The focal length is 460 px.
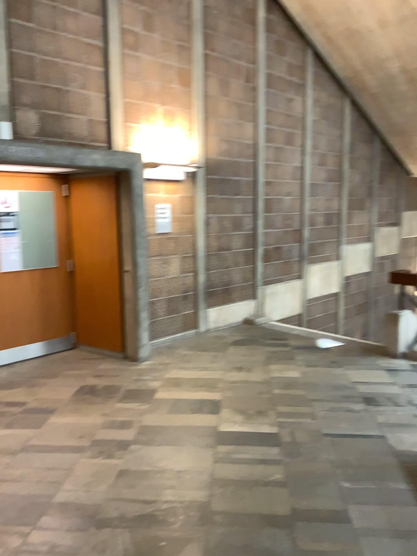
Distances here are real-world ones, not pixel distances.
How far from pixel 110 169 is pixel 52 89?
91 centimetres

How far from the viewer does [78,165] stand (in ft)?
14.1

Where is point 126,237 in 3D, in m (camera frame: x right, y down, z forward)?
(-0.87, -0.38, 4.93)

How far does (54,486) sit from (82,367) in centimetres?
216

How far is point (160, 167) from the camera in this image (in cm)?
500

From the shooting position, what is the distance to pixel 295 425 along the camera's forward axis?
137 inches

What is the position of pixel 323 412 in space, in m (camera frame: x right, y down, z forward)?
(0.93, 1.13, 3.68)

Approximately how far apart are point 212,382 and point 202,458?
134cm

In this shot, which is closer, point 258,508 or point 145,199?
point 258,508

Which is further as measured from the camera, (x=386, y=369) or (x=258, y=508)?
(x=386, y=369)

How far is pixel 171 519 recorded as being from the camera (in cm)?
246

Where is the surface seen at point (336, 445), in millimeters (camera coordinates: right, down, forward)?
(891, 1197, 3182)

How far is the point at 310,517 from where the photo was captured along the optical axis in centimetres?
245

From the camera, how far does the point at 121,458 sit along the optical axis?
3049 mm

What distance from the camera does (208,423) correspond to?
3529 millimetres

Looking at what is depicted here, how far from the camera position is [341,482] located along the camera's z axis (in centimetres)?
276

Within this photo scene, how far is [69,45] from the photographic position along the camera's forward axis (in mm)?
4484

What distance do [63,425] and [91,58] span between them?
352 centimetres

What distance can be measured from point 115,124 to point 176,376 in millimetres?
2714

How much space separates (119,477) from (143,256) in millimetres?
2568
